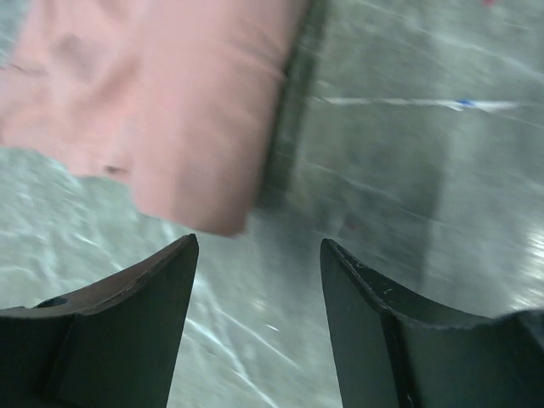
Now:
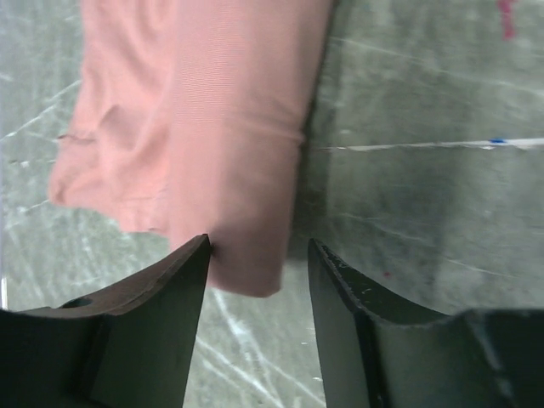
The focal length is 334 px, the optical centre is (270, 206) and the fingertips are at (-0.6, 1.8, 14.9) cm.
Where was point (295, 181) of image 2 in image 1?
[271, 124]
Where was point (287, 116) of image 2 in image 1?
[272, 50]
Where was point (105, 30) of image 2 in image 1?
out of view
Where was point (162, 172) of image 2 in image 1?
[126, 110]
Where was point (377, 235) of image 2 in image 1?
[345, 187]
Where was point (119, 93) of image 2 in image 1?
[76, 21]
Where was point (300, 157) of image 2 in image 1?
[279, 100]
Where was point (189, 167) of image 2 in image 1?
[160, 98]
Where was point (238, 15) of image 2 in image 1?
out of view
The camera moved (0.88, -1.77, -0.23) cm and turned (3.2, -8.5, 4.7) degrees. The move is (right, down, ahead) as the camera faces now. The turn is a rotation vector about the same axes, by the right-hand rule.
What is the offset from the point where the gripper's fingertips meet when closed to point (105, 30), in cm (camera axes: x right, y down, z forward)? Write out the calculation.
Same point in image 1: out of view, so can't triangulate
Depth by eye ≈ 26.2 cm
Right of the camera ≈ -13.1 cm
Down from the camera ≈ -14.0 cm
Offset = (right, down, depth) − fingertips = (-13.1, -14.0, 26.2) − (-0.6, 1.8, 14.9) = (-12.5, -15.8, 11.3) cm
Is that point where the fingertips would close? no
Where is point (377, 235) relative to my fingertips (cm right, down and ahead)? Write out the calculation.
Same point in image 1: (345, 187)
Lens distortion: small
Without the rotation = (345, 187) rotated by (-3.2, 8.5, -4.7) degrees = (398, 197)
Shift in y = 197 − 235 = -38 px
Pixels from centre = 197 − 206 = -9 px
Depth = (focal length × move down − pixels from centre × move ahead) ÷ shift = (334 × (-1.77) − (-9) × (-0.23)) ÷ (-38) = (-591.18 − 2.07) ÷ (-38) = -593.25 ÷ (-38) = 15.6 cm
Right of the camera = (x − centre x) × depth ÷ focal length = (377 − 270) × 15.6 ÷ 334 = 5.0 cm
Down from the camera = (y − centre y) × depth ÷ focal length = (235 − 206) × 15.6 ÷ 334 = 1.4 cm
Offset = (right, down, depth) − fingertips = (5.0, 1.4, 15.6) − (-0.6, 1.8, 14.9) = (5.6, -0.4, 0.7) cm
Is that point where the fingertips would close? no
